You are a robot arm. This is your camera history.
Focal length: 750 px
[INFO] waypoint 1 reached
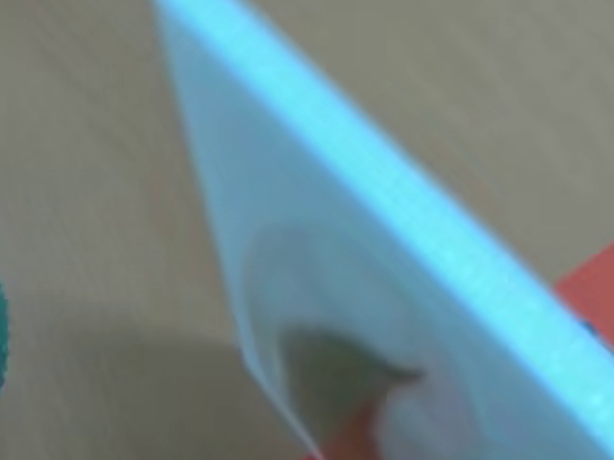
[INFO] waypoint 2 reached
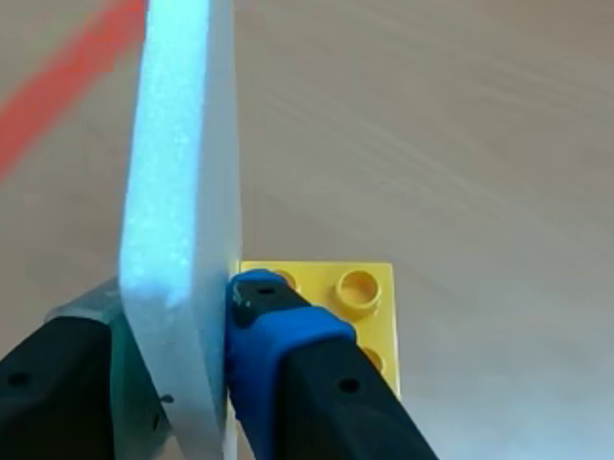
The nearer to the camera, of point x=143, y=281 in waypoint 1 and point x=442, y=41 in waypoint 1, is point x=143, y=281 in waypoint 1.
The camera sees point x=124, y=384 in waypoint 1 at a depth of 17.0 cm.
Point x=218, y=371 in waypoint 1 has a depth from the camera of 17.0 cm.
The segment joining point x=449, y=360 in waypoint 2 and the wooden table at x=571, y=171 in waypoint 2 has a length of 9.3 cm.
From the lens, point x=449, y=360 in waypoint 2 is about 22.7 cm away.
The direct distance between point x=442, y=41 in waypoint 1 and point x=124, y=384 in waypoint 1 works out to 12.7 cm.
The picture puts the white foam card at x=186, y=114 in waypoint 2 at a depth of 8.1 cm.
